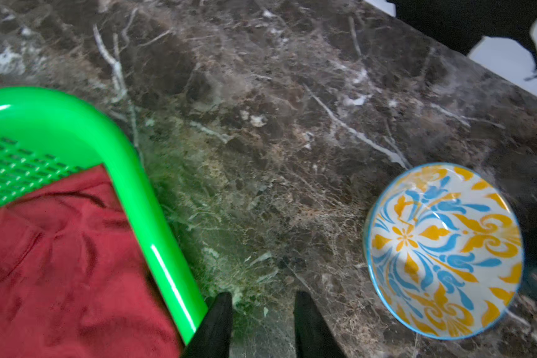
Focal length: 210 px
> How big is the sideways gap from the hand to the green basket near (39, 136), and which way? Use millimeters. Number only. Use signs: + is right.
-154
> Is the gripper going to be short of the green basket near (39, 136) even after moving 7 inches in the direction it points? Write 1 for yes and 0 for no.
0
